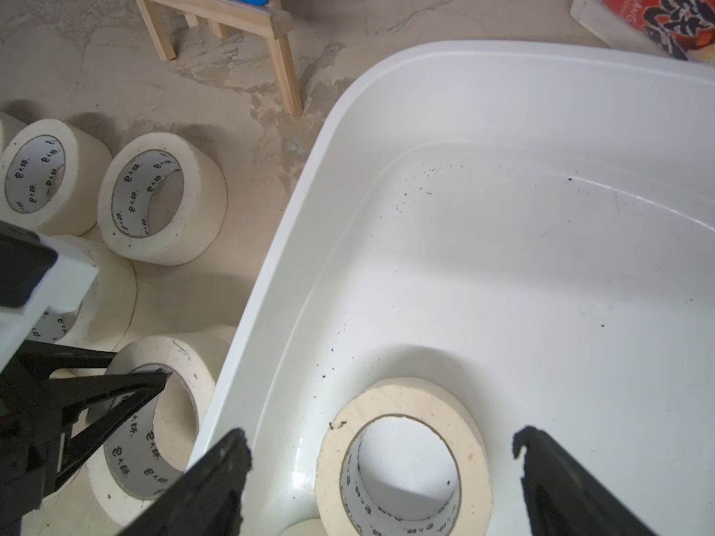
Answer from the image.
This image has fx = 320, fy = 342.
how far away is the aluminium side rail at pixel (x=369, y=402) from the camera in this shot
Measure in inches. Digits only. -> Can't see any aluminium side rail.
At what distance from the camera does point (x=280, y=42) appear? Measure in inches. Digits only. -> 11.0
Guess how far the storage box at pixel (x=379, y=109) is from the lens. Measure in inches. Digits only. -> 9.4
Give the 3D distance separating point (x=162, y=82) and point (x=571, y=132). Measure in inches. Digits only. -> 17.1
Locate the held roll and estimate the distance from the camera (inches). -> (x=192, y=361), 9.3 inches
